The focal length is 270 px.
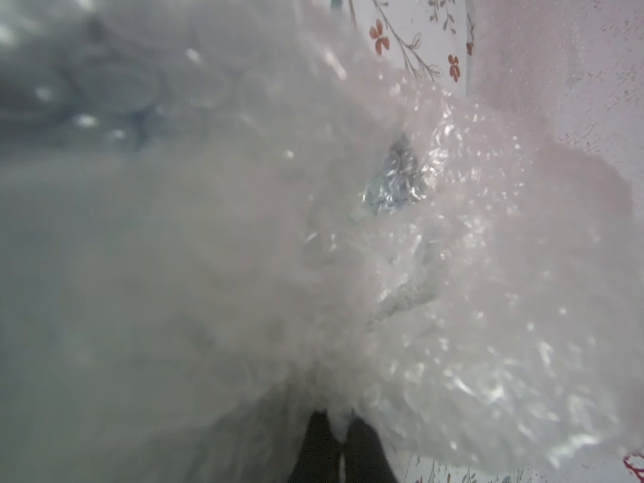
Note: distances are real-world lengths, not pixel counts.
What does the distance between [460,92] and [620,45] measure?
0.407 meters

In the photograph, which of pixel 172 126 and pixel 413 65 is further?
pixel 413 65

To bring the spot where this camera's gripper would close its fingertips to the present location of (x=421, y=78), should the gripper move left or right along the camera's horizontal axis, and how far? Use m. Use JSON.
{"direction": "right", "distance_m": 0.048}

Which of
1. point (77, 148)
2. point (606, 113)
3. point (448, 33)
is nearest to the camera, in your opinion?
point (77, 148)

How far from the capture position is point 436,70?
159 mm

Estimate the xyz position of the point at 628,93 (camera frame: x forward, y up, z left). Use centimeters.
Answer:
(34.1, 19.3, -42.9)

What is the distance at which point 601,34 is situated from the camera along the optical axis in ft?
1.197

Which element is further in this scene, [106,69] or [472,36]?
[472,36]

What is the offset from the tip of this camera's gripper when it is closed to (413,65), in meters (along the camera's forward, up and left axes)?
(0.048, 0.139, -0.043)

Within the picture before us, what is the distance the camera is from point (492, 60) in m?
0.212

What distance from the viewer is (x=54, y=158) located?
0.058 metres

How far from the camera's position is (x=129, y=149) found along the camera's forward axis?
0.208 ft

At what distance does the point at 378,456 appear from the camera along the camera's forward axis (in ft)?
0.202

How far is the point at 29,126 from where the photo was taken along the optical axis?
0.182 ft

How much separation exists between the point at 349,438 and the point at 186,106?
0.085 meters

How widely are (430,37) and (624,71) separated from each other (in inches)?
16.72

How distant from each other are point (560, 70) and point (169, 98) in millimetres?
499

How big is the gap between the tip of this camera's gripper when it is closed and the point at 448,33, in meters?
0.203

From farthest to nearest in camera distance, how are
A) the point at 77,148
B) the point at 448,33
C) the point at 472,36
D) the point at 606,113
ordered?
the point at 606,113
the point at 472,36
the point at 448,33
the point at 77,148

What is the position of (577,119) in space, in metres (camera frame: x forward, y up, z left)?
(0.381, 0.175, -0.393)

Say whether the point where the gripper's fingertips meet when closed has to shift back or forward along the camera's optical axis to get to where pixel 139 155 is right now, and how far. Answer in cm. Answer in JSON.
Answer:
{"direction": "back", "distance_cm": 3.1}

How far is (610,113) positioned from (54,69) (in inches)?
22.54

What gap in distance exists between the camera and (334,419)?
7.3 cm

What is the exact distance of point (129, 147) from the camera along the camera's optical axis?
6.3cm

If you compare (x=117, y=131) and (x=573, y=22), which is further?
(x=573, y=22)

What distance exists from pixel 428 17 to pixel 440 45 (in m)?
0.017

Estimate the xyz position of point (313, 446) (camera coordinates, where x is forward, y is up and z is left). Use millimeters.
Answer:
(65, -45, 2)
